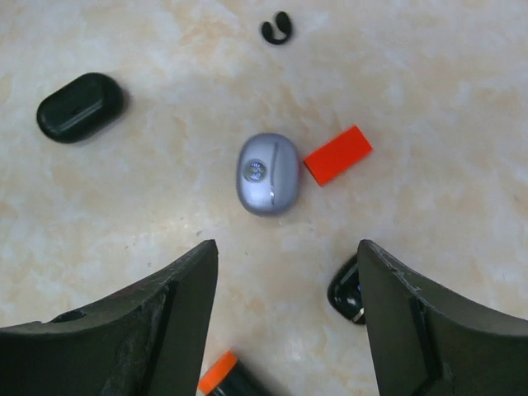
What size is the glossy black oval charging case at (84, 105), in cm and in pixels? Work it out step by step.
Real span ≈ 6.4 cm
Opposite edges: (44, 132), (117, 84)
Span in pixels = √((117 − 44)² + (132 − 84)²) = 87 px
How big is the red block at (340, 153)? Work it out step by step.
Real span ≈ 5.1 cm
Opposite edges: (311, 173), (364, 137)
Span in pixels = √((364 − 311)² + (173 − 137)²) = 64 px
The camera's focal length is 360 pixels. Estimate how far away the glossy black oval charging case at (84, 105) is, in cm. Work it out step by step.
Depth = focal length × real span / span in pixels = 360 × 6.4 / 87 = 26.5 cm
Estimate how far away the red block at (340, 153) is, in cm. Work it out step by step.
Depth = focal length × real span / span in pixels = 360 × 5.1 / 64 = 28.7 cm
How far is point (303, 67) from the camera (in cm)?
29.7
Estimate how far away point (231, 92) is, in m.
0.29
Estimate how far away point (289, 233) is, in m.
0.28
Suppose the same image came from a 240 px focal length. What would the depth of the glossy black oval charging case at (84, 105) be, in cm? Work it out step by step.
Depth = focal length × real span / span in pixels = 240 × 6.4 / 87 = 17.7 cm
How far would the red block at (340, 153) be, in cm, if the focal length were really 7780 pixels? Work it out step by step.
Depth = focal length × real span / span in pixels = 7780 × 5.1 / 64 = 620.0 cm
